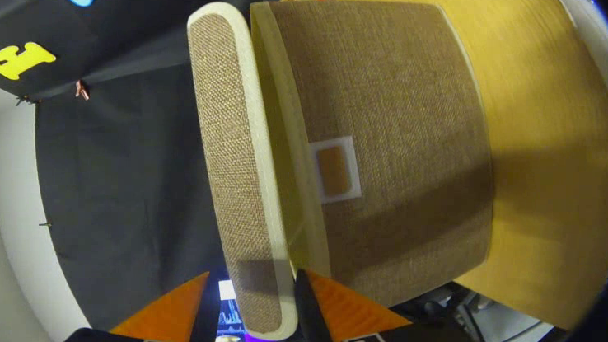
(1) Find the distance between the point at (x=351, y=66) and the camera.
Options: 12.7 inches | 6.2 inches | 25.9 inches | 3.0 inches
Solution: 6.2 inches
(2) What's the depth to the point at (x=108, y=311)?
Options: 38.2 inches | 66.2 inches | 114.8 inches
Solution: 38.2 inches
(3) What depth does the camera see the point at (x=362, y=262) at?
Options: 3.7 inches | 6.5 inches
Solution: 6.5 inches
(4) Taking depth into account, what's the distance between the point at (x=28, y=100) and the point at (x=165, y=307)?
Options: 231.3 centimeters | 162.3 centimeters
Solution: 162.3 centimeters
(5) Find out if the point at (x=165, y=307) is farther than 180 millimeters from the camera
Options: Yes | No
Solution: No
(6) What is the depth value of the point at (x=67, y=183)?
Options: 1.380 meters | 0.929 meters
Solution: 0.929 meters
